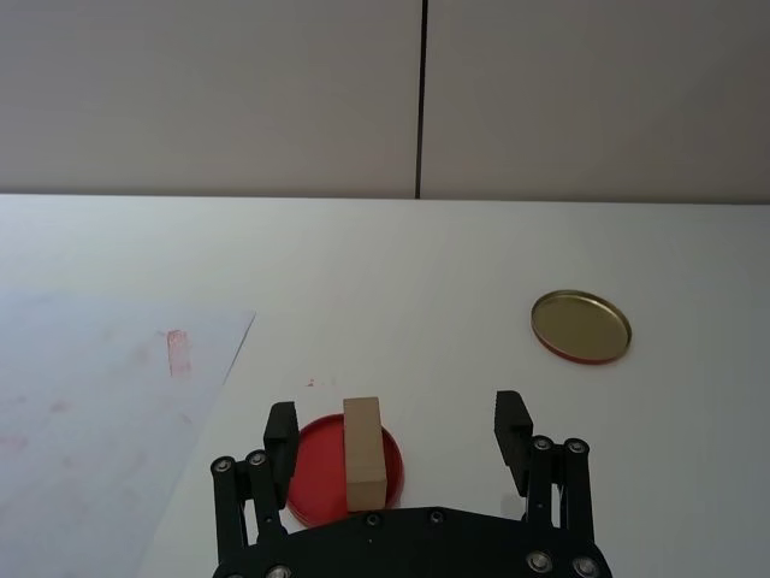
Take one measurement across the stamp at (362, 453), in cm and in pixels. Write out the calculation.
Real size: about 1.8 cm
Opposite edges: (346, 454), (384, 453)
Apparent size = sqrt((384 - 346)^2 + (454 - 453)^2) = 38 px
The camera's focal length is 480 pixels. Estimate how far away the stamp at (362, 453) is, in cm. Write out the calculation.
Depth = focal length * real size / apparent size = 480 * 1.8 / 38 = 22.7 cm
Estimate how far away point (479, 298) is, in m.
0.355
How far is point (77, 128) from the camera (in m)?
0.426
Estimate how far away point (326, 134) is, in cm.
41.9
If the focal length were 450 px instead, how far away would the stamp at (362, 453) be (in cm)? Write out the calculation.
Depth = focal length * real size / apparent size = 450 * 1.8 / 38 = 21.3 cm
